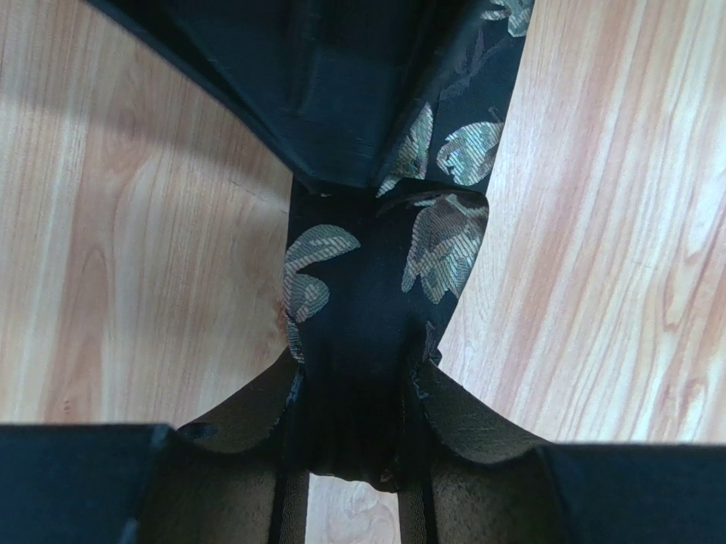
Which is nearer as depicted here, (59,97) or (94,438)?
(94,438)

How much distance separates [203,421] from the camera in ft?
0.26

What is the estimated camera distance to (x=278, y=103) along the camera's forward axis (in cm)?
9.2

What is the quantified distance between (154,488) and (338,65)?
7.3 cm

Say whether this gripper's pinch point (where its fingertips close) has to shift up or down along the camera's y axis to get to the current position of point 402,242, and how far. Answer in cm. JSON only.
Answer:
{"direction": "up", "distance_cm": 2.7}

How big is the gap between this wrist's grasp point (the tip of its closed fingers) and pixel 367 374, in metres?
0.04

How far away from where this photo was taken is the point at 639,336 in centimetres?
17.1

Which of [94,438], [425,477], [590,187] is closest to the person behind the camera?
[94,438]

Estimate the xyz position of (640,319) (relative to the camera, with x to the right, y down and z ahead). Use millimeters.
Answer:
(97, 16, 170)

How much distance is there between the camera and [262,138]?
3.88 inches

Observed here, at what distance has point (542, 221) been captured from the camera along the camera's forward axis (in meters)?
0.16

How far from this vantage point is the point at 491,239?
16.0 centimetres

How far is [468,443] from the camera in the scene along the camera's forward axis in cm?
6.9

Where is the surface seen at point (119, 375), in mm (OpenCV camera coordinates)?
(-77, 33, 153)

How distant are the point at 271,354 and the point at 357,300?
0.06 metres

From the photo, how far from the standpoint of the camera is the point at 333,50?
84 mm

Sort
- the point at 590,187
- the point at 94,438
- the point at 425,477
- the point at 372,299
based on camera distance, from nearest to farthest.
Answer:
the point at 94,438 → the point at 425,477 → the point at 372,299 → the point at 590,187

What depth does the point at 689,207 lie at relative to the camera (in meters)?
0.17

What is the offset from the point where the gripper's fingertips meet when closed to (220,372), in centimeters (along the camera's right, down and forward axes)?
(-4.4, 1.2, 0.7)

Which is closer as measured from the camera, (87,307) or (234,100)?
(234,100)

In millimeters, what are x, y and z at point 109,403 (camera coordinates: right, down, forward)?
(-80, 42, 154)

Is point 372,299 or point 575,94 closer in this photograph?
point 372,299

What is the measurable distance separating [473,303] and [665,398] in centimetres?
8.2

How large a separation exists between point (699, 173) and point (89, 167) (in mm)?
195

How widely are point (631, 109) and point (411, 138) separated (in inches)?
3.75

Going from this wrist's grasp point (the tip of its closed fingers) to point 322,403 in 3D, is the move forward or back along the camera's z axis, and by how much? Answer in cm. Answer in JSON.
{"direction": "back", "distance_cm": 4.2}

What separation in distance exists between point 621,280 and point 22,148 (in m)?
0.19
